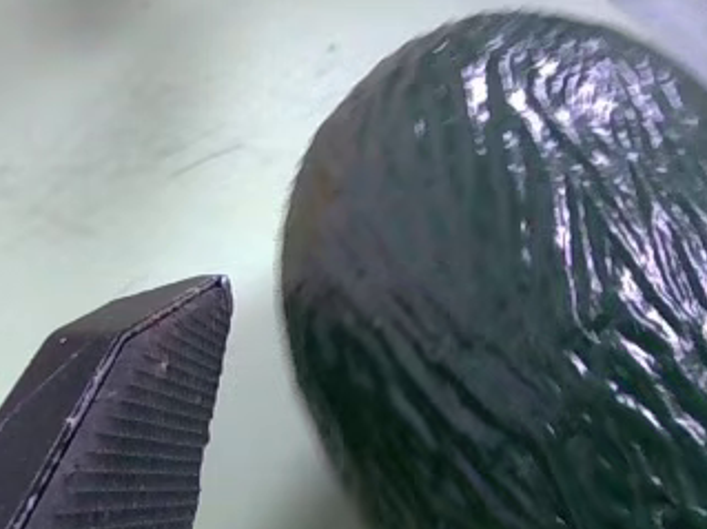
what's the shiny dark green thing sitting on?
It's on a pale, whitish surface.
Distance from camera: which is greater, the point at <462, 226> or the point at <78, 149>? Format: JSON
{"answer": "point at <78, 149>"}
Give the depth of the point at <23, 399> relative to the camera. In cm, please. Format: JSON
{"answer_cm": 7.6}
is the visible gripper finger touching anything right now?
No, the visible finger isn't touching anything, and there's a clear gap beside its tip.
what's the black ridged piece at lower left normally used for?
It's a gripper finger, used for grasping and holding objects.
